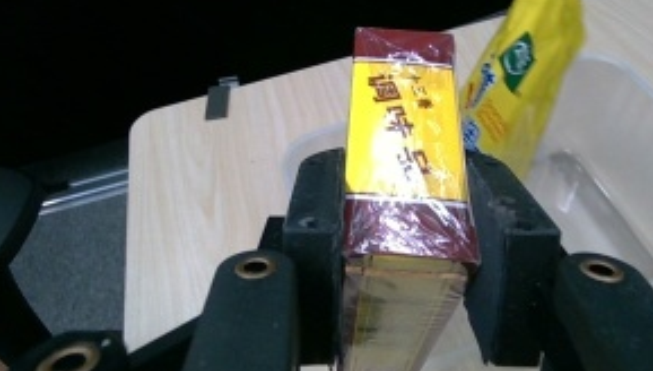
- estimated depth of point (439, 279) (centimetres): 8.3
- point (396, 23) depth from viewpoint (centimetres): 108.9
- point (613, 272) distance from lens (centimetres): 6.7
- depth of point (541, 16) (centimetres): 21.6
- direct distance point (256, 216)–point (396, 23) (centimetres): 82.4
- straight-line distance point (439, 279) to point (541, 16) (centimetres): 18.1
- viewer distance to point (482, 197) (centimetres): 8.2
- Euclidean distance point (482, 197) to point (116, 322) (centimetres): 115.0
